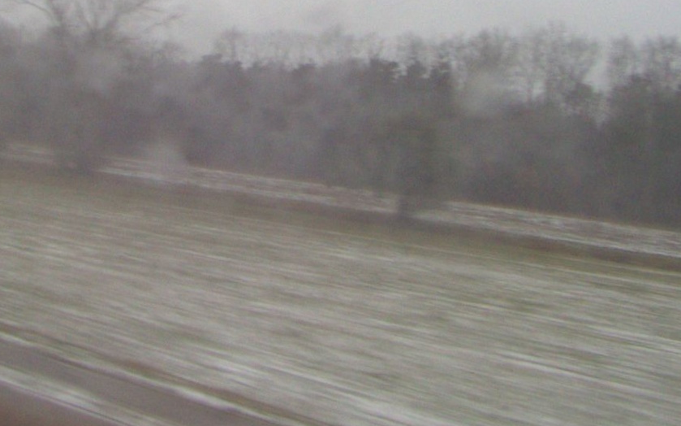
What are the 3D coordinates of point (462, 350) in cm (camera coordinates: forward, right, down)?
(2121, 290, 327)

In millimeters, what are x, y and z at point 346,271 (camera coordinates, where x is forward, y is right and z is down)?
(33159, 161, 2256)

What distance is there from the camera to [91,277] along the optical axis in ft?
77.0

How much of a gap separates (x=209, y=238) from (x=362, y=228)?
17.2 metres

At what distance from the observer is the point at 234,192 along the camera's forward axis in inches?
2611

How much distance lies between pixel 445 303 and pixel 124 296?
12.0 metres

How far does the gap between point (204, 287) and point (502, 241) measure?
34.7 meters

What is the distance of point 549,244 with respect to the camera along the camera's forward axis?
183ft

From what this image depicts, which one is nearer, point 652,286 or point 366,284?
point 366,284

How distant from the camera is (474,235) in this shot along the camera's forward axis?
57.4 metres

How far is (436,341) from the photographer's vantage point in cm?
2189

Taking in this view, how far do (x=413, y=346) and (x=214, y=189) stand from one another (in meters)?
48.2

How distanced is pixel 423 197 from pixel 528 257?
10.1m

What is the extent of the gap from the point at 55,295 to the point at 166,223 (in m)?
21.5

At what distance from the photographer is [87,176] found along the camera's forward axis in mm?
64476

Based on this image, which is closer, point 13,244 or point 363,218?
point 13,244

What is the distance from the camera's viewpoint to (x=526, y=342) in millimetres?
23707

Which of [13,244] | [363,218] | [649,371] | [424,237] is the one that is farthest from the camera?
[363,218]

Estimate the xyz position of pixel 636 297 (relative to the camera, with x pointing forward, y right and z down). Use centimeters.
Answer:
(3848, 1259, 347)

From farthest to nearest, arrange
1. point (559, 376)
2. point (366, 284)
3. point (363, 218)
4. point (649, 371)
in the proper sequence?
point (363, 218) → point (366, 284) → point (649, 371) → point (559, 376)

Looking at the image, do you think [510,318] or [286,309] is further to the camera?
[510,318]

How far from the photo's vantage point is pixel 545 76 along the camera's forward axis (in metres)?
1.76

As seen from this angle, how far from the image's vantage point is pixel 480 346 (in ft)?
72.8
